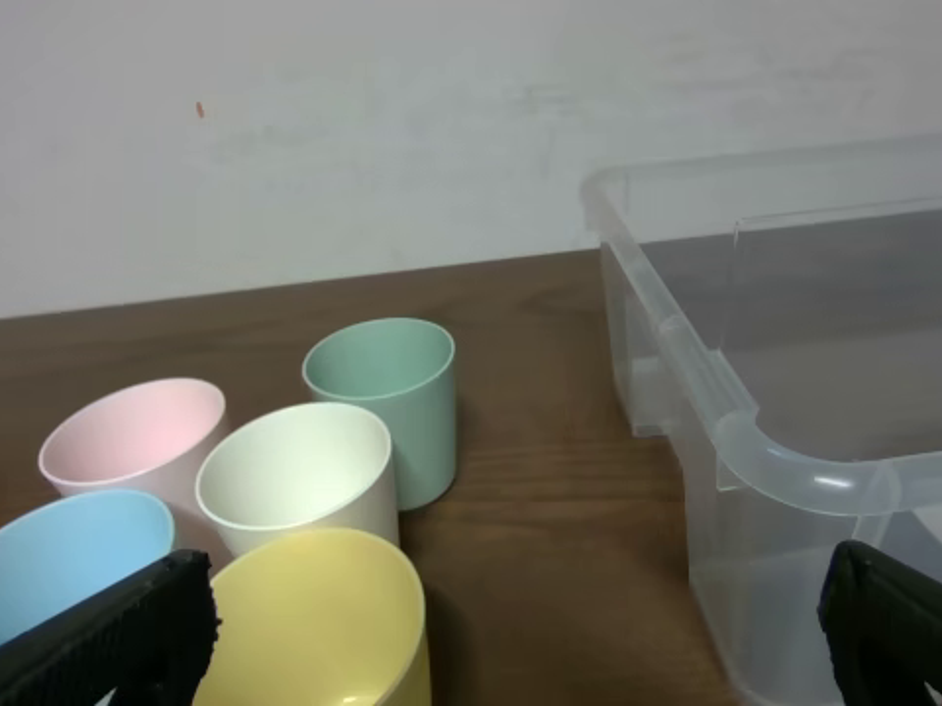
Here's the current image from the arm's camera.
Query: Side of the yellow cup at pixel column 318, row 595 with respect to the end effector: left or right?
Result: left
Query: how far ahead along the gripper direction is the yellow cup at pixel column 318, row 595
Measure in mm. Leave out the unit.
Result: 94
